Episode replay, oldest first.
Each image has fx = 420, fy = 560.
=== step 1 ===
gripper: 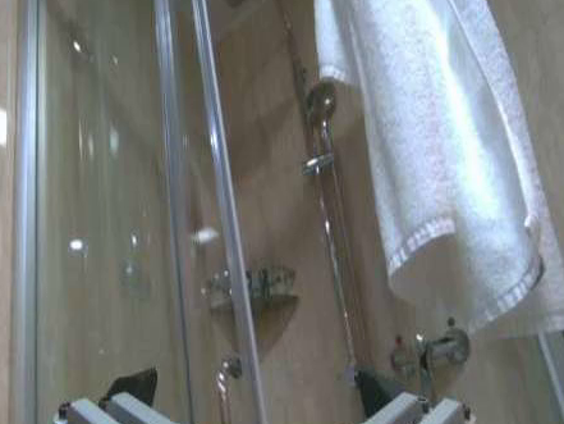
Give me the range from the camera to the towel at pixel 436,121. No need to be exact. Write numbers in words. Fifty-two centimetres
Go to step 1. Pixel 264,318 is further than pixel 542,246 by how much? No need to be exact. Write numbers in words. Ninety-nine centimetres
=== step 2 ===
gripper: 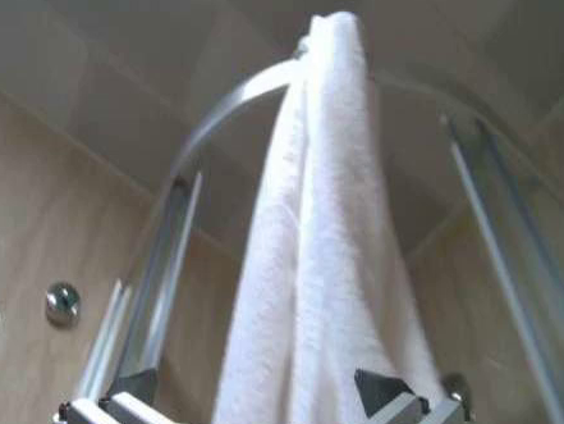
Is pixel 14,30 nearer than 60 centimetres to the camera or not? No
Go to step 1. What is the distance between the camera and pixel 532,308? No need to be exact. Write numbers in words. Forty-nine centimetres
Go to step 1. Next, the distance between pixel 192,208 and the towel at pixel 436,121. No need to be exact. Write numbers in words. Thirty-three centimetres
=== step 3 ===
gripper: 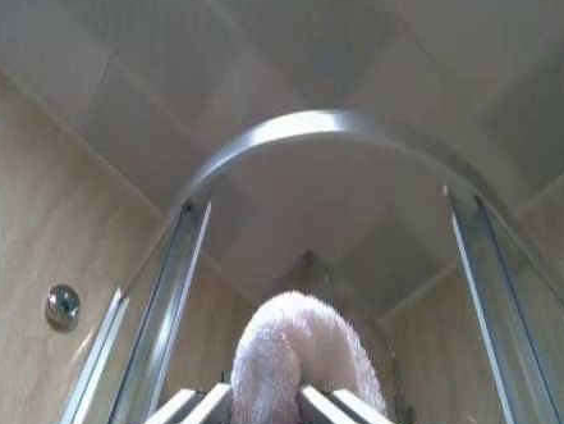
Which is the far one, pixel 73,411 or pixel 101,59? Pixel 101,59
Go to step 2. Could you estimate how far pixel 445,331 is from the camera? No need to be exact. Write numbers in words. One hundred twenty-eight centimetres
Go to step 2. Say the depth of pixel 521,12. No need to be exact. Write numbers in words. One hundred fifteen centimetres
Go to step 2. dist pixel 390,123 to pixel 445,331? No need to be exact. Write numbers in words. Forty-nine centimetres
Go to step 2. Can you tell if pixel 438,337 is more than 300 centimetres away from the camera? No
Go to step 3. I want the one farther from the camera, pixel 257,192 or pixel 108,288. Pixel 257,192
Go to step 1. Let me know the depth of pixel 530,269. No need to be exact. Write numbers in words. Forty-five centimetres
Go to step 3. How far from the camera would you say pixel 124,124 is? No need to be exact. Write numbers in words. One hundred thirty-two centimetres
